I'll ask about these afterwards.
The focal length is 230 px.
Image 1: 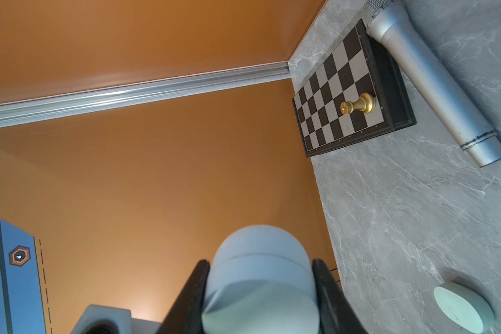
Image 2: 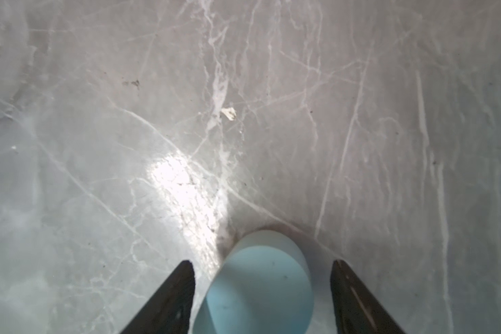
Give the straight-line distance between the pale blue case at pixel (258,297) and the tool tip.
0.8 cm
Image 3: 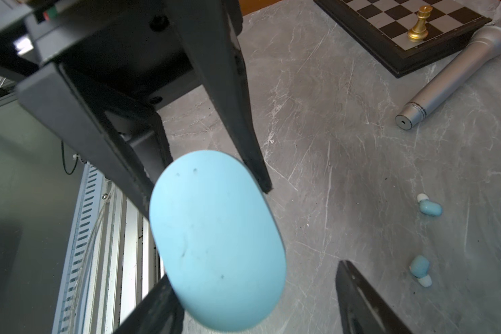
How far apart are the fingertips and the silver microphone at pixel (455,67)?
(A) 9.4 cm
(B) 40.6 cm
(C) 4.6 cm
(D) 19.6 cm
B
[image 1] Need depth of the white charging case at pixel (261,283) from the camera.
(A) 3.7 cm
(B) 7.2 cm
B
